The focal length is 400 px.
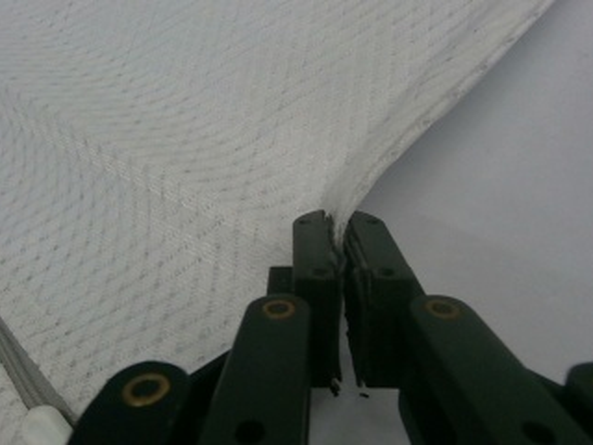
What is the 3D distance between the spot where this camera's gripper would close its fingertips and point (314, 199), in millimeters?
21

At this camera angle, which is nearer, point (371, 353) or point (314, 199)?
point (371, 353)

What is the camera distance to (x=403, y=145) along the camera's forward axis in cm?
11.8

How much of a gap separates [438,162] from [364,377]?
8.6cm

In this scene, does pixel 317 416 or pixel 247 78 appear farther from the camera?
pixel 247 78

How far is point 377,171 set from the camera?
114mm

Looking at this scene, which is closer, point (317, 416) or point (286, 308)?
point (286, 308)

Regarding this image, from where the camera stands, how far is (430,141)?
133 millimetres

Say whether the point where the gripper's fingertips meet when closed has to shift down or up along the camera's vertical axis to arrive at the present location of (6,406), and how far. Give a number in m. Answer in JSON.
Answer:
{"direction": "down", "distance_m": 0.043}

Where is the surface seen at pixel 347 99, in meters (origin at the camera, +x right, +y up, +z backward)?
(0.018, 0.044, -0.144)

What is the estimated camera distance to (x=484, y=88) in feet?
0.443

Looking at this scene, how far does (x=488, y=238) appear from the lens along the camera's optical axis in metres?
0.128

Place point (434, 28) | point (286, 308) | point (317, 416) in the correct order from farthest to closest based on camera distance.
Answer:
point (434, 28), point (317, 416), point (286, 308)

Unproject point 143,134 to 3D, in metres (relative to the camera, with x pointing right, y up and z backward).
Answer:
(-0.062, 0.036, -0.164)

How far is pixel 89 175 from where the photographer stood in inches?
6.39

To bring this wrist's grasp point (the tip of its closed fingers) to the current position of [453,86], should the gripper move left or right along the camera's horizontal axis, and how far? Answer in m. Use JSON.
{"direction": "right", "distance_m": 0.038}

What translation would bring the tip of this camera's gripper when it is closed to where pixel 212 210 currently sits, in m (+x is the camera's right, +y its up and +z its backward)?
(-0.037, 0.012, -0.019)

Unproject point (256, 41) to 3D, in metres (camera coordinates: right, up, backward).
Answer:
(-0.017, 0.077, -0.171)

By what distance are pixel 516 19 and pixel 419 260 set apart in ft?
0.286

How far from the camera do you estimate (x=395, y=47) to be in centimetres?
15.0

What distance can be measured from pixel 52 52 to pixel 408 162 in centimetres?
18.2

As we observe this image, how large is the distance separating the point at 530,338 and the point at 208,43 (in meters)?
0.168

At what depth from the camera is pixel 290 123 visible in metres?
0.147

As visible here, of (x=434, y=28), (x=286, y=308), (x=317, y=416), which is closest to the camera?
(x=286, y=308)

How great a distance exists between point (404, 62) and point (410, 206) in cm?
5.2

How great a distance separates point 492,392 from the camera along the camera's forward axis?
0.051 m

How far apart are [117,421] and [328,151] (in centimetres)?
10.2
